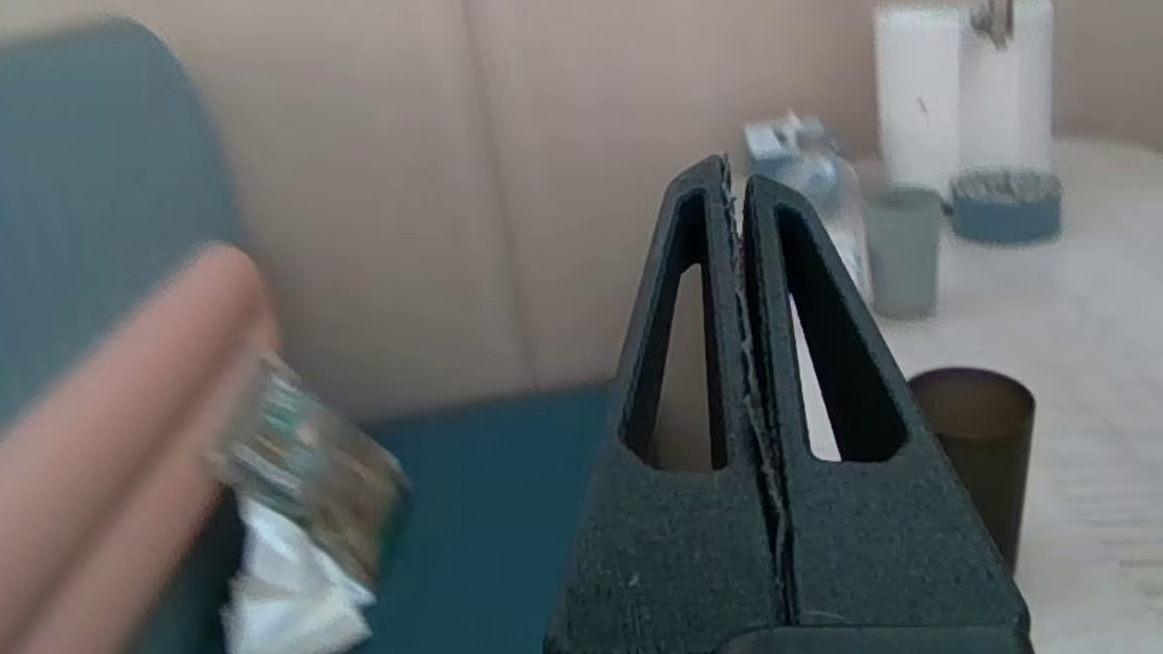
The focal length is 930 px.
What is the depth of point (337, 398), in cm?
147.9
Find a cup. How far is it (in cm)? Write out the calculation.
Pixel: (904, 213)
Endpoints: (903, 187), (903, 319)
Size in pixels = 319 - 187 = 132 px
Physical size ≈ 12.8 cm
Distance = focal length × physical size / size in pixels = 930 × 12.8 / 132 = 90.2 cm
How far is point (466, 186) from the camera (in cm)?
139.0
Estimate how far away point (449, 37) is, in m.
1.31
